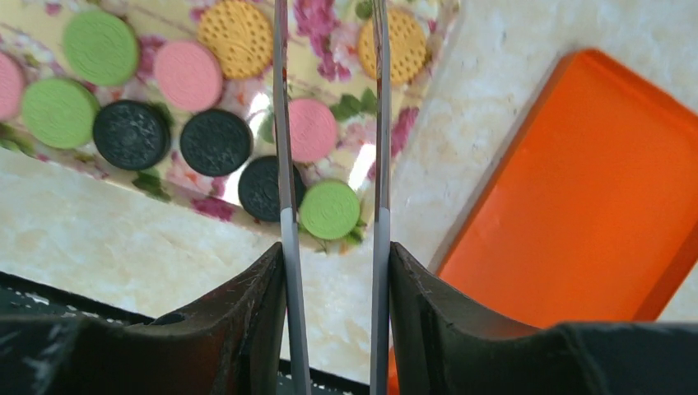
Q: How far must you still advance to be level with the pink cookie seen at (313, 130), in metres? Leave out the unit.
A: 0.118
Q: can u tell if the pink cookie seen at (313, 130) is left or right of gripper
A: left
